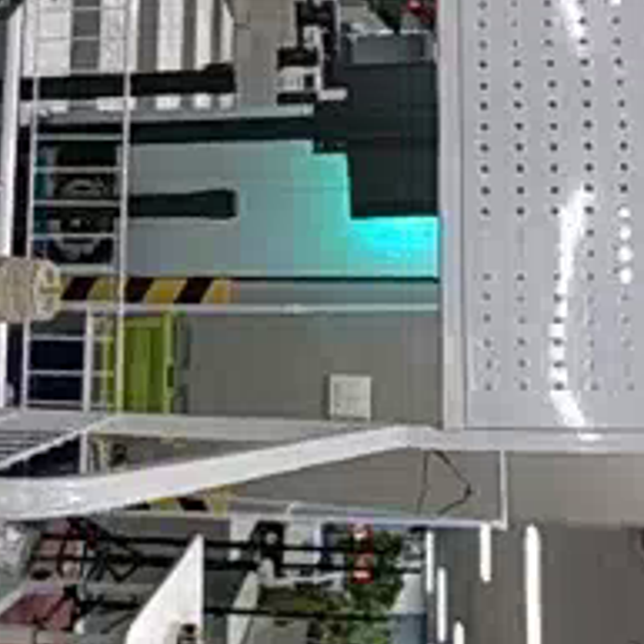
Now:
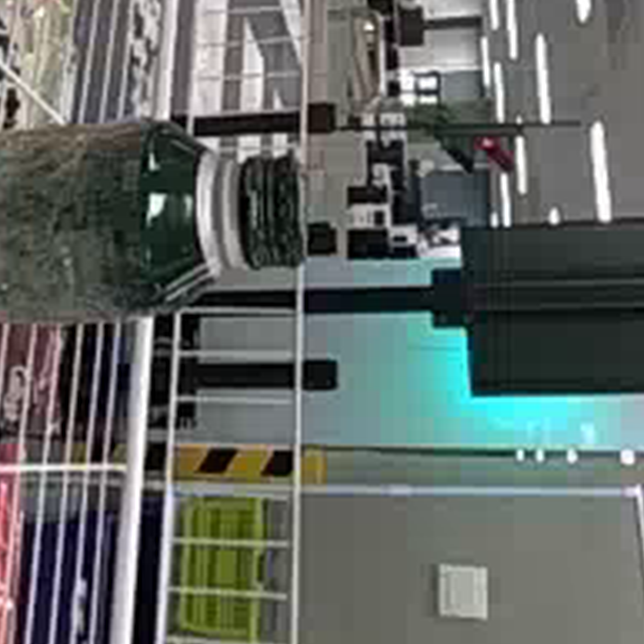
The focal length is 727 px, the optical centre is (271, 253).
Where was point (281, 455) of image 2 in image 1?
[193, 283]
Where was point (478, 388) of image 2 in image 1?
[359, 210]
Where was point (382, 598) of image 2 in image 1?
[280, 404]
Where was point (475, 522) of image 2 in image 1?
[362, 338]
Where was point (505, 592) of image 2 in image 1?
[385, 395]
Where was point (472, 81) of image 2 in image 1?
out of view
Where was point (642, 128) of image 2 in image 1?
out of view
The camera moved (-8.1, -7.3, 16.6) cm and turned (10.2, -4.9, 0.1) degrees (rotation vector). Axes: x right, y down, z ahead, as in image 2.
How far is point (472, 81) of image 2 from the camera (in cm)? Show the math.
Same point in image 1: out of view, so can't triangulate
Depth by eye ≈ 920.6 cm
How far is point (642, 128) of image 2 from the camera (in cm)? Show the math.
Same point in image 1: out of view, so can't triangulate
Depth by eye ≈ 488.0 cm
